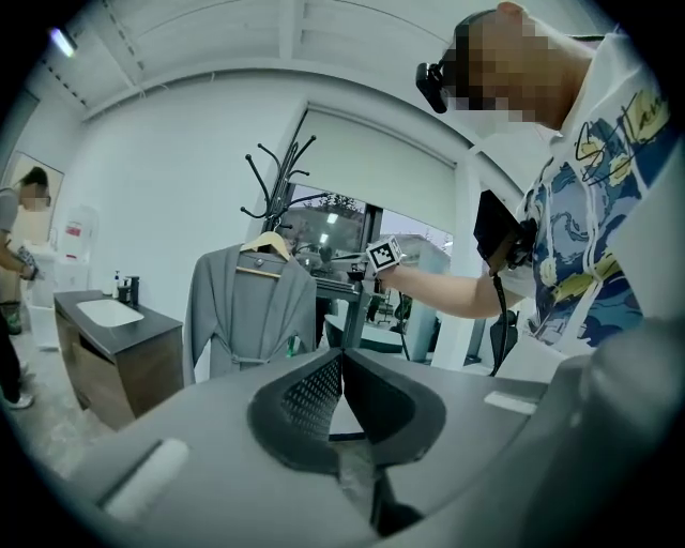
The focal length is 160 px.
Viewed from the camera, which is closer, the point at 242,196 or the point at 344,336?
the point at 242,196

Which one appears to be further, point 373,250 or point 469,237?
point 469,237

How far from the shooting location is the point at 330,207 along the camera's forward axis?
3.768 ft

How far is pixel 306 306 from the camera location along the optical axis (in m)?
0.60

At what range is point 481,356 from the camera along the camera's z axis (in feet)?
4.93

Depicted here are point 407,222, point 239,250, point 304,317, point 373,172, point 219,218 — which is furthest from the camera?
point 407,222

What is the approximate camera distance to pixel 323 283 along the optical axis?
1.08 metres

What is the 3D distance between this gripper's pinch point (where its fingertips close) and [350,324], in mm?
1091

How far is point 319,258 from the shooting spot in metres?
1.13

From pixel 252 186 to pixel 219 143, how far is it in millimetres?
472

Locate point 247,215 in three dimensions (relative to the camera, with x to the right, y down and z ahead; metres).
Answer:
(-0.506, -0.299, 0.762)

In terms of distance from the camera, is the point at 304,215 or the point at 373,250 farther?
the point at 304,215

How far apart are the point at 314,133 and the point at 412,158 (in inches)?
33.40

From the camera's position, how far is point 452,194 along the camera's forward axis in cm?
126.3

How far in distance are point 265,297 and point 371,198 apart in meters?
0.96

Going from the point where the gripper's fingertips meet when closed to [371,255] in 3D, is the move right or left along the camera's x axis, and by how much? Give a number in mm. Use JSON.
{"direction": "right", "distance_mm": 65}

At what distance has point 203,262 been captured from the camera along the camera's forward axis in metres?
0.40

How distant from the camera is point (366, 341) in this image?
151.6 centimetres

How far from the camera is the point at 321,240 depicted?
114.1 centimetres

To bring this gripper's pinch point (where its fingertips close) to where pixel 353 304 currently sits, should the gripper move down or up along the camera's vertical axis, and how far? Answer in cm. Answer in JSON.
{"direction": "down", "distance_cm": 18.4}

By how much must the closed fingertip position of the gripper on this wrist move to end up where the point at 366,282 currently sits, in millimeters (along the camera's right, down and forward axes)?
(58, -25, 341)

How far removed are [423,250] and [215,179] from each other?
5.419 ft

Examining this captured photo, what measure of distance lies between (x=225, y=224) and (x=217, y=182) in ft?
0.94

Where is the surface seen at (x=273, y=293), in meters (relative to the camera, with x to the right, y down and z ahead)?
(-0.253, 0.080, 0.557)

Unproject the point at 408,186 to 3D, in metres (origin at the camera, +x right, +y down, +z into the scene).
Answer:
(0.520, -0.681, 1.154)

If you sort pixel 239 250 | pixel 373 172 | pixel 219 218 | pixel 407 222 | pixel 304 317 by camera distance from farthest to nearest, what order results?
pixel 407 222 > pixel 373 172 > pixel 219 218 > pixel 304 317 > pixel 239 250

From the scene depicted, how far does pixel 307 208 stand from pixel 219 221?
597 mm
